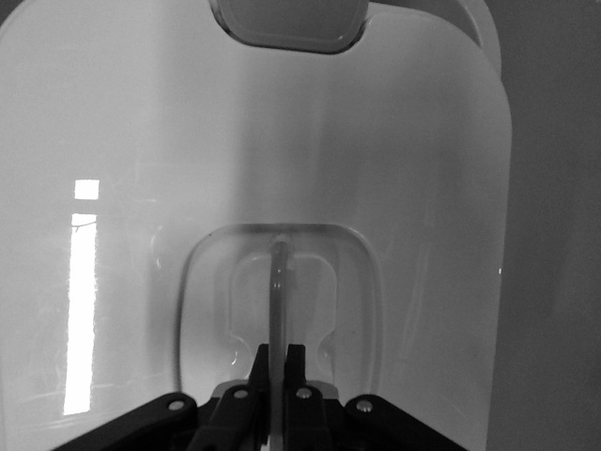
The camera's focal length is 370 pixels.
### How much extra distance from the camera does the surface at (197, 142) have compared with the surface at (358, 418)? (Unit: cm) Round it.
8 cm

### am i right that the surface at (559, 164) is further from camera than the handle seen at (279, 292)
yep

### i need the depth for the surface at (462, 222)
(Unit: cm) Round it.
21 cm

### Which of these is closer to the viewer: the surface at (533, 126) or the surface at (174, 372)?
the surface at (174, 372)

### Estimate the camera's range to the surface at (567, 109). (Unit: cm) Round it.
36 cm

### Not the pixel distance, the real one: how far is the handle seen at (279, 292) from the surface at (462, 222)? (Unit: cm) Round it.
12 cm

